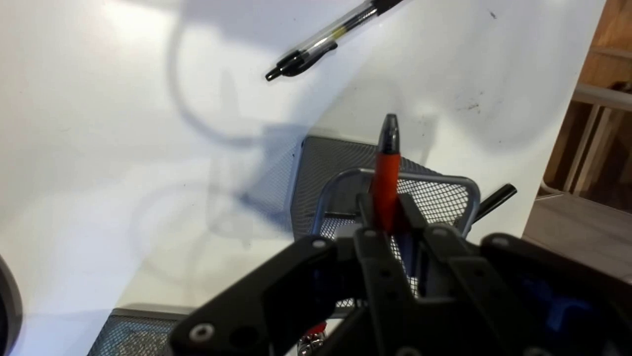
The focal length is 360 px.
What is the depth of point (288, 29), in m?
0.248
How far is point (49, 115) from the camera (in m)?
0.235
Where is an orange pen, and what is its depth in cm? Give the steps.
Pixel: (386, 178)
Edge pixels: (375, 171), (398, 174)
Size in pixels = √((398 - 375)² + (174 - 171)²) = 23 px
Real size ≈ 1.0 cm
Distance = focal length × real size / size in pixels = 360 × 1.0 / 23 = 15.7 cm
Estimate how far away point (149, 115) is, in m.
0.250
